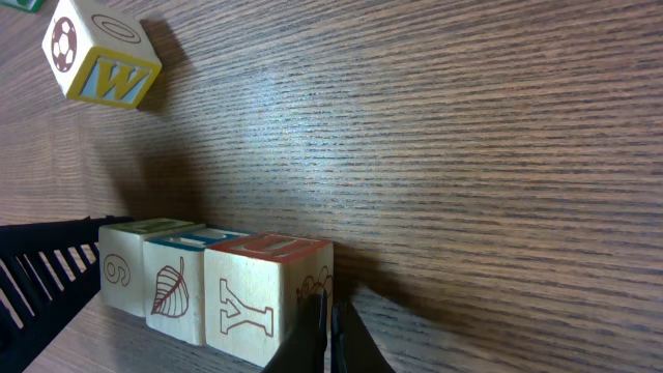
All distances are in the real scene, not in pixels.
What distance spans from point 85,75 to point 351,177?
0.377 ft

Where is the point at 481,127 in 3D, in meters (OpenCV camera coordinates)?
(0.041, -0.015, 0.089)

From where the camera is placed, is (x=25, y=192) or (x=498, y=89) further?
(x=25, y=192)

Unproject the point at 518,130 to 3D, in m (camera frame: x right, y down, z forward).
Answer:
(0.048, -0.014, 0.085)

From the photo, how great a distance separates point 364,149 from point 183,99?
8.7cm

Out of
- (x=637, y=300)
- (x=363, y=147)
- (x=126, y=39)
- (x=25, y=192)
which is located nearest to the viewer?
(x=637, y=300)

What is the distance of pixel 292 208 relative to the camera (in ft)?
0.39

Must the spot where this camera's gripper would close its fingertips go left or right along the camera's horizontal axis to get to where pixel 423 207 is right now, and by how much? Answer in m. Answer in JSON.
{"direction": "right", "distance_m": 0.028}

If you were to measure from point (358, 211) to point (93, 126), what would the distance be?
0.529 feet

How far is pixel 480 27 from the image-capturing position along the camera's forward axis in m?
0.09

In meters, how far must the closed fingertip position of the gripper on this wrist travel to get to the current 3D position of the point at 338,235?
0.03

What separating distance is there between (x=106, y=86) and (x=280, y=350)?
0.14 m

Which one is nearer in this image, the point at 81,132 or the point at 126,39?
the point at 126,39

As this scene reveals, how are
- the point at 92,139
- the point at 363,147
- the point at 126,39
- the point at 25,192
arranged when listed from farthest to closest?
the point at 25,192, the point at 92,139, the point at 126,39, the point at 363,147

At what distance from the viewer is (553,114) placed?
0.08 metres

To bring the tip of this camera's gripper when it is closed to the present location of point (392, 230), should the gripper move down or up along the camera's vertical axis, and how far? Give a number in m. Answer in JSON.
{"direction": "up", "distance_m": 0.021}

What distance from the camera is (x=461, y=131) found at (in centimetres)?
9.1

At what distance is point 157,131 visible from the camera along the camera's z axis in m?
0.15

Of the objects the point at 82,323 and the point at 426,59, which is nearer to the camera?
the point at 426,59

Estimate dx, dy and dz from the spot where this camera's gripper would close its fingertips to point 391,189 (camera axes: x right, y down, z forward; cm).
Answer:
(1.9, -3.4, 0.7)

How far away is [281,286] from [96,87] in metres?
0.12

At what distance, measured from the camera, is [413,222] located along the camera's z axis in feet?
0.33

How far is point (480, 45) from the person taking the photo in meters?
0.09

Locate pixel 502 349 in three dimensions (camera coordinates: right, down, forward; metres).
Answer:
(0.047, 0.044, 0.089)

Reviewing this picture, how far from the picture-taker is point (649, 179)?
0.240 feet

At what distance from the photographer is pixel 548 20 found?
0.263ft

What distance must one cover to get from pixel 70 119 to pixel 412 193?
203 millimetres
